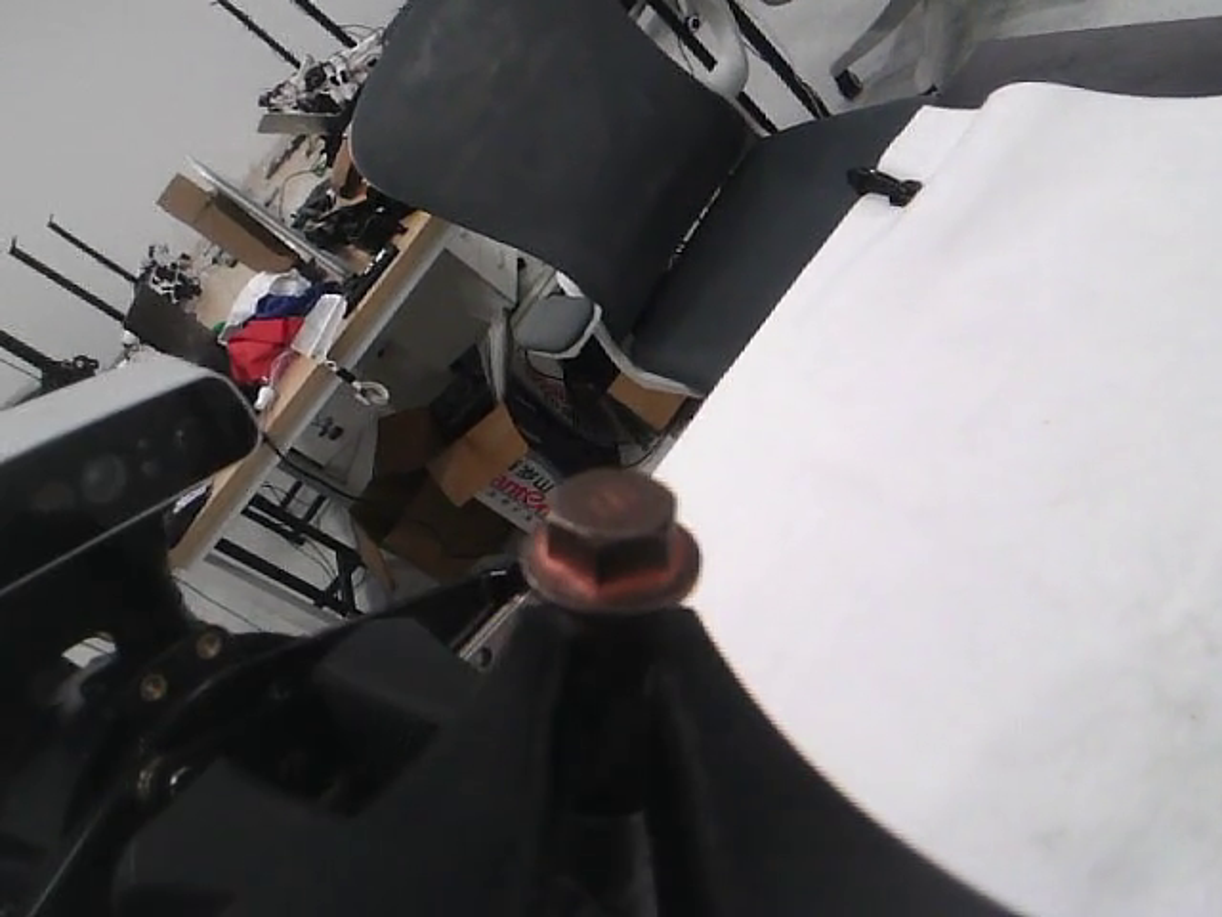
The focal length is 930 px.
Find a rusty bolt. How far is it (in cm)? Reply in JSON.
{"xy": [608, 553], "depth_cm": 9.7}
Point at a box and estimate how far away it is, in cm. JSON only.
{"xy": [210, 214], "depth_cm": 185.4}
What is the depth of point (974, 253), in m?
0.60
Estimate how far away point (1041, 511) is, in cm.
46.4
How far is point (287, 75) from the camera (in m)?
3.75
